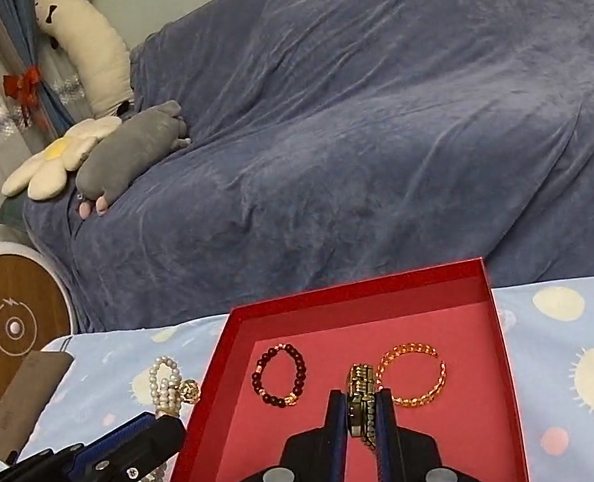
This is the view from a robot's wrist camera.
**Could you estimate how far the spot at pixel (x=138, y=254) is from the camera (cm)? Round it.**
It's 105 cm away.

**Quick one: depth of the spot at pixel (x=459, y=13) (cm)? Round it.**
90 cm.

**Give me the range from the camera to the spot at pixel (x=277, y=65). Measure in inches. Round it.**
45 in, roughly.

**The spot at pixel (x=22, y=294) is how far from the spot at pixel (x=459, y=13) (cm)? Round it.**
151 cm

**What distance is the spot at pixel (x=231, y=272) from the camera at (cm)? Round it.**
The camera is 97 cm from the spot at pixel (x=231, y=272).

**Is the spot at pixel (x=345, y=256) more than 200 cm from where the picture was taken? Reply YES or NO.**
NO.

